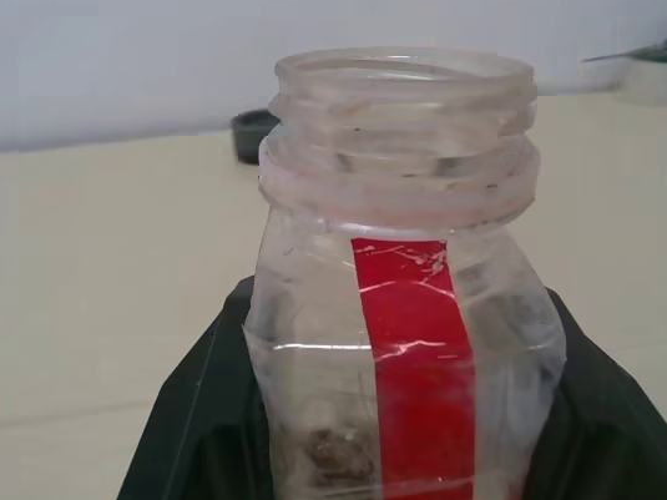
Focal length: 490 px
Input: Can you tell how far the red label strip at <413, 373> is from the camera?
Output: 5.9 centimeters
Input: Is the gap between the camera and the spot at <183, 378> smaller than 15 centimeters? (Y/N)
Output: Y
Input: Estimate depth: the spot at <190, 362>.
Output: 7.0 centimeters
